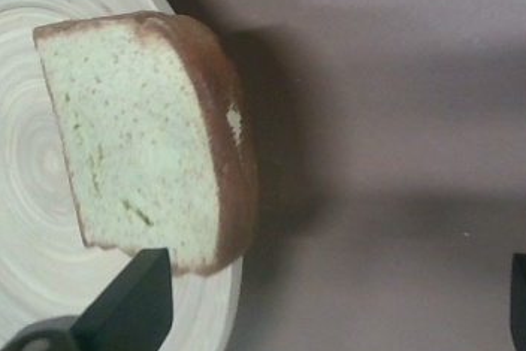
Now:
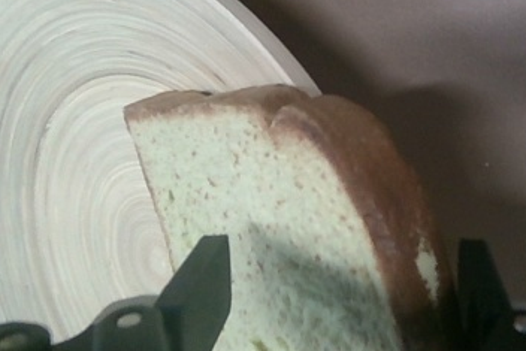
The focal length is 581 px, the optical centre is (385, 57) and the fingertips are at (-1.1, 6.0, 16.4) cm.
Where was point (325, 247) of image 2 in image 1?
[171, 111]
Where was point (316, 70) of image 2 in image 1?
[181, 7]
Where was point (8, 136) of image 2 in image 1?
out of view
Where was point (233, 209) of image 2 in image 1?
[112, 97]
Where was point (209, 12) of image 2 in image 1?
out of view
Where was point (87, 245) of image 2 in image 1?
out of view
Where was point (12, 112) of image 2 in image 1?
out of view
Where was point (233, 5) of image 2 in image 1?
out of view
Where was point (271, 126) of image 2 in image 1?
[139, 31]
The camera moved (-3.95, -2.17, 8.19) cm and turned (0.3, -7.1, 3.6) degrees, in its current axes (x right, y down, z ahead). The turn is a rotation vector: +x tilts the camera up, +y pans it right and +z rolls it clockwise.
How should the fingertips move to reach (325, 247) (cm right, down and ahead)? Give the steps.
Match in image 1: (171, 111)
Lens distortion: small
With the camera's turn undone = (171, 111) rotated by (-0.3, 7.1, -3.6) degrees = (253, 123)
Parallax in y = 123 - 247 = -124 px
Pixels from centre = 123 - 57 = 66 px
Depth = (focal length * move down - pixels from centre * move ahead) / parallax = (581 * (-2.17) - 66 * 8.19) / (-124) = (-1260.77 - 540.54) / (-124) = -1801.31 / (-124) = 14.5 cm
Right of the camera = (x - centre x) * depth / focal length = (325 - 385) * 14.5 / 581 = -1.5 cm
Down from the camera = (y - centre y) * depth / focal length = (247 - 57) * 14.5 / 581 = 4.7 cm
From the fingertips = (right, down, depth) - fingertips = (-1.5, 4.7, 14.5) - (-1.1, 6.0, 16.4) = (-0.4, -1.3, -1.9) cm
Between the fingers? maybe
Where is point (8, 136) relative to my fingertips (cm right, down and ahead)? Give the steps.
Match in image 1: out of view, so can't triangulate
Depth by eye: about 28.9 cm
Right of the camera: about -19.0 cm
Down from the camera: about 4.0 cm
From the fingertips = (right, down, depth) - fingertips = (-19.0, 4.0, 28.9) - (-1.1, 6.0, 16.4) = (-17.9, -2.0, 12.5) cm
Between the fingers? no
